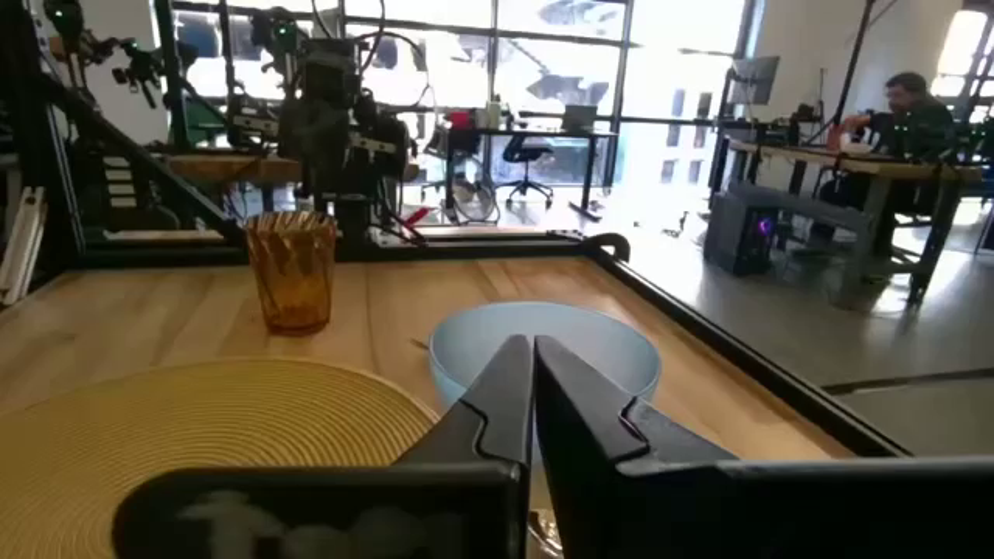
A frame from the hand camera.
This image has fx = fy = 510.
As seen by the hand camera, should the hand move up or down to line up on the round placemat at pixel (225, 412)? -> down
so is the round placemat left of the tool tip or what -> yes
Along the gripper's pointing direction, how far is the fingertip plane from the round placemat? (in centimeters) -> 22.9
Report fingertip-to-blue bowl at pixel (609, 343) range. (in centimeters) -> 32.9
